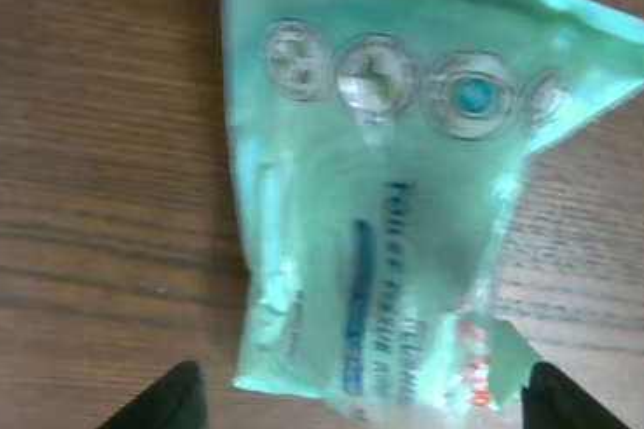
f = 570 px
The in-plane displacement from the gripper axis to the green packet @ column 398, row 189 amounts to 1 cm right and 3 cm up.
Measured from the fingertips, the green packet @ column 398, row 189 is 4 cm away.
